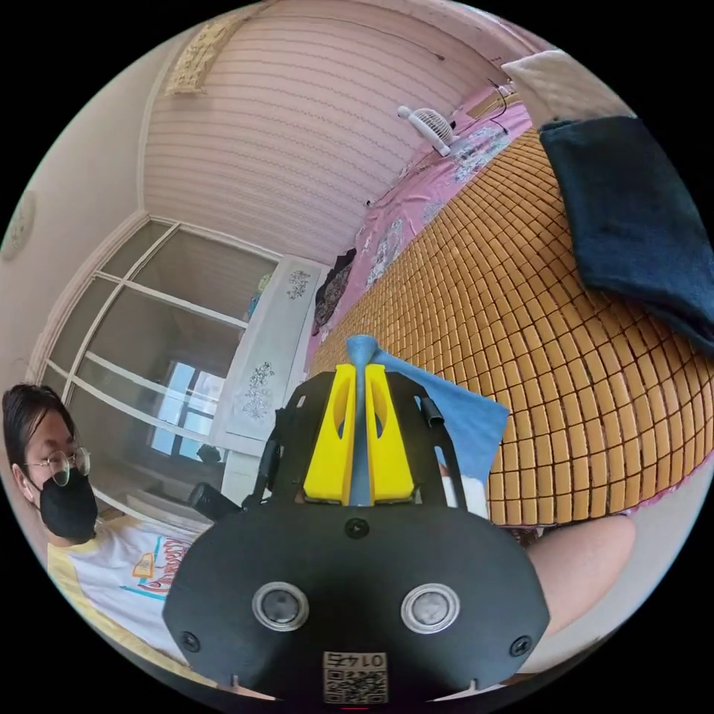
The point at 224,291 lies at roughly 175.1 centimeters from the camera.
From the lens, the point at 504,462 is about 24.4 centimeters away.
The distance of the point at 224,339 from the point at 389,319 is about 157.1 centimeters.
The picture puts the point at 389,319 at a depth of 71.5 centimeters.
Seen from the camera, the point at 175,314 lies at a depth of 144.4 centimeters.
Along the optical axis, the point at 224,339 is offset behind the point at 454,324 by 118.0 centimeters.
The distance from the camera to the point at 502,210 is 34.1 centimeters.
